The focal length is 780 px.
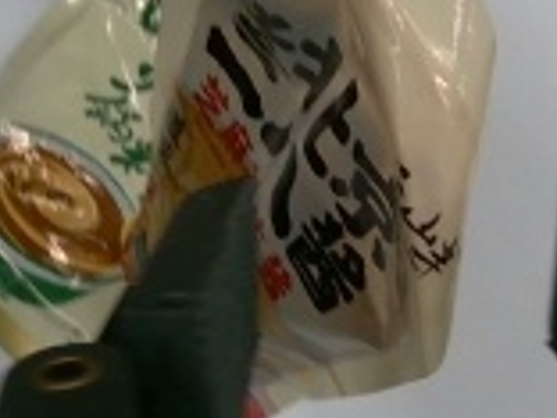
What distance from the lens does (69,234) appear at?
0.884 feet

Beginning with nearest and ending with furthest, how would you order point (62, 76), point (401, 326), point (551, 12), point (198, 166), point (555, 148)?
point (401, 326) < point (198, 166) < point (62, 76) < point (555, 148) < point (551, 12)

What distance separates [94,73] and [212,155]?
187 mm

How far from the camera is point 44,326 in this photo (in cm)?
26.4

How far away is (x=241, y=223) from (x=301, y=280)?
4.1 centimetres

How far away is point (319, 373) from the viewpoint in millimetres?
143

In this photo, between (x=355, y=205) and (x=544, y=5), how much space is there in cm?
31.1

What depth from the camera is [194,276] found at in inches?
2.94

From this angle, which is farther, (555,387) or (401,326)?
(555,387)

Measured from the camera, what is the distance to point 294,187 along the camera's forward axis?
0.363ft

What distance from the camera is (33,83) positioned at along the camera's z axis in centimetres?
29.3

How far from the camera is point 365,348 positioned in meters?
0.128

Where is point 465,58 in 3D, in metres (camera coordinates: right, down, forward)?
(0.024, -0.019, 0.096)

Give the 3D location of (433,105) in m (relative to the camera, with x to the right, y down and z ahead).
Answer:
(0.020, -0.013, 0.096)

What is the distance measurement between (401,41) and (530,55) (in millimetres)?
298

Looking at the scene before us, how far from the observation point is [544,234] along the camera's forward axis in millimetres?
329

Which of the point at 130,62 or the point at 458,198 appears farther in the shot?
the point at 130,62
